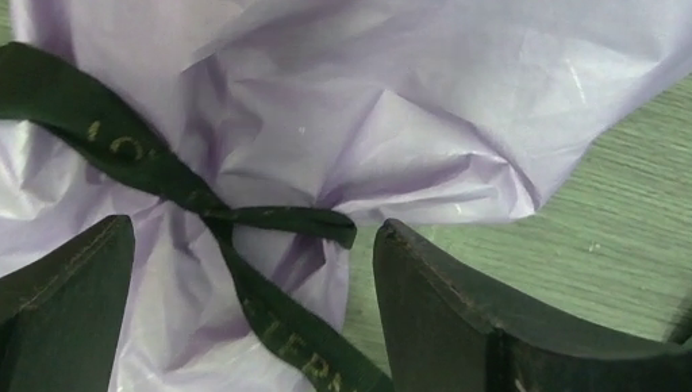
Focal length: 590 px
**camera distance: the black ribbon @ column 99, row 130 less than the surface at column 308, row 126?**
yes

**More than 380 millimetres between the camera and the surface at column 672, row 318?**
no

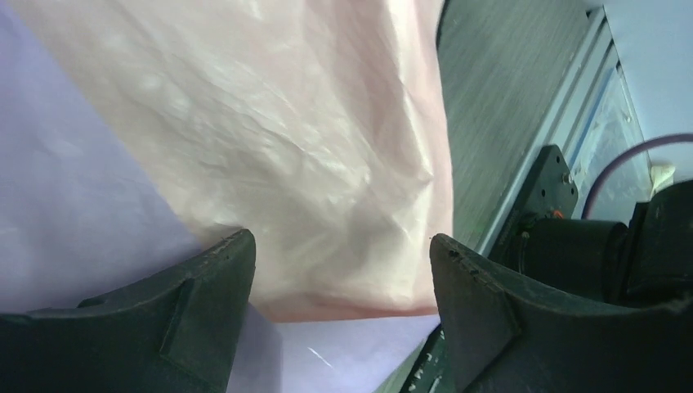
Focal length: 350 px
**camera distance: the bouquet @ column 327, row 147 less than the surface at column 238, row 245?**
no

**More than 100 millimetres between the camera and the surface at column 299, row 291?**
yes

